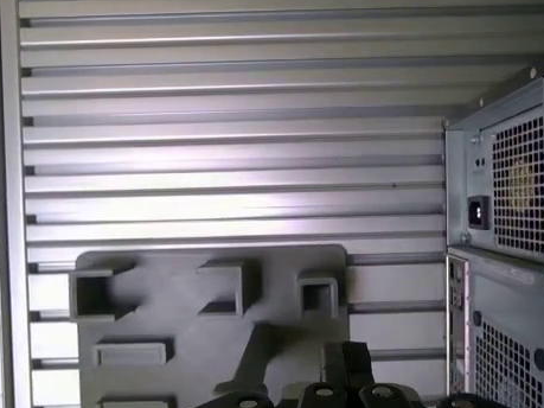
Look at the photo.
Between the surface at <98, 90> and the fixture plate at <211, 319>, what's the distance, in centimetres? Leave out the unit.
20.5
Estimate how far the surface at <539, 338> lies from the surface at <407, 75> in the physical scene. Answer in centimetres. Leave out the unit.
22.8
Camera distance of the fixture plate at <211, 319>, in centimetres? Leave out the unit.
37.4
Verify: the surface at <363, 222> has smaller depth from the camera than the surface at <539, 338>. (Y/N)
N
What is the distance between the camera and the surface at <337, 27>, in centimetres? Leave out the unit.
37.3
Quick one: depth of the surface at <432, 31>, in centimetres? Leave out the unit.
36.7
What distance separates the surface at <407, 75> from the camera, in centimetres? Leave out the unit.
36.9
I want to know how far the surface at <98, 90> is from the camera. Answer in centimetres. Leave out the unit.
39.0
